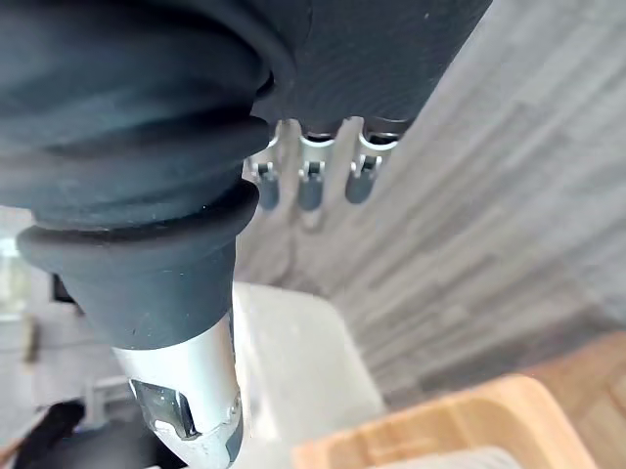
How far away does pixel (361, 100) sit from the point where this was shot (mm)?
71 millimeters.
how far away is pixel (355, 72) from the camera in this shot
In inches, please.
2.4 inches.
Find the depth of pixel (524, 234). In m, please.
0.614 meters.
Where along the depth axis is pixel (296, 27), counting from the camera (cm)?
4.7 centimeters.
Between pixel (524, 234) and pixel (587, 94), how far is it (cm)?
27.2 centimeters.
